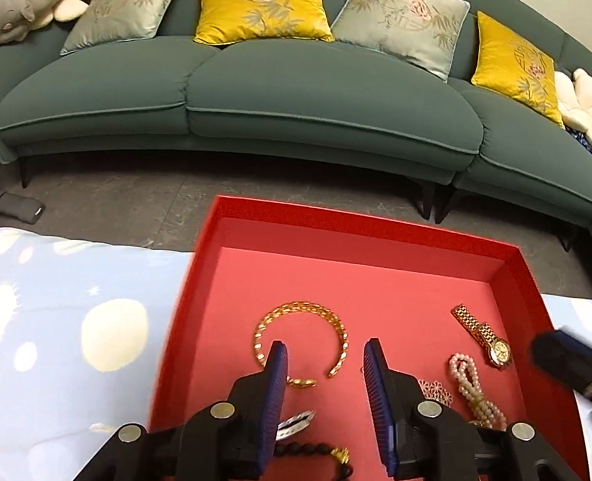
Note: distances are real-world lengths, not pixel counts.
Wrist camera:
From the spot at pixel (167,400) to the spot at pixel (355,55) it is 87.8 centimetres.
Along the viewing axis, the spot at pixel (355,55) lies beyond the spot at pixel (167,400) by 62.3 centimetres.
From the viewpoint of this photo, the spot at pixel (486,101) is 73.4 centimetres away.
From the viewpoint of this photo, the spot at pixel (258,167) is 98.4 centimetres away.
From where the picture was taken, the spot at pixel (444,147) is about 65.1 centimetres away.
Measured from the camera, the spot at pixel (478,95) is 75.9 centimetres away.
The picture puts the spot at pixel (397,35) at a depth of 80.9 centimetres.
